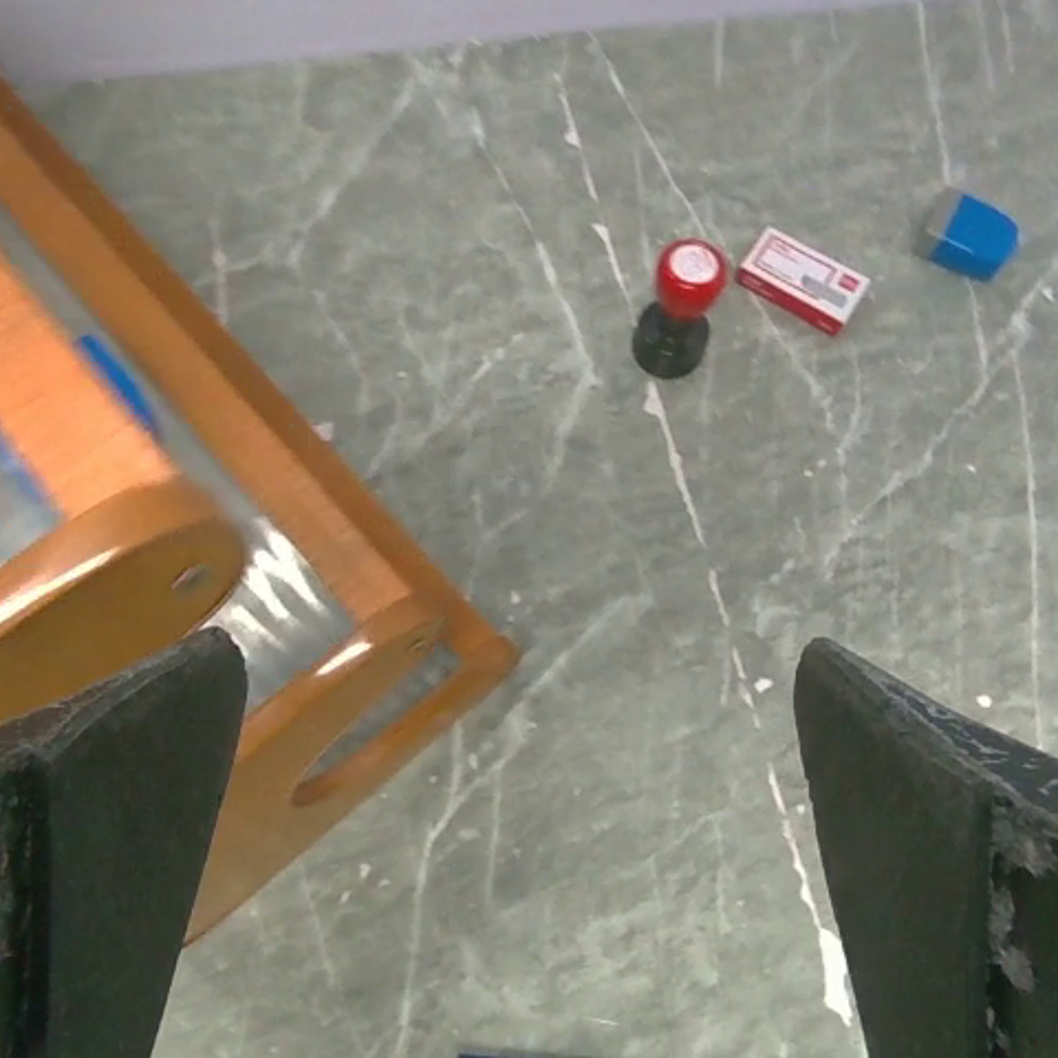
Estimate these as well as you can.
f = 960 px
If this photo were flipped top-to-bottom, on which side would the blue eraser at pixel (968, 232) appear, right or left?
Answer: right
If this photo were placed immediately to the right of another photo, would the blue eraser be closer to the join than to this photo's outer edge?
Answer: no
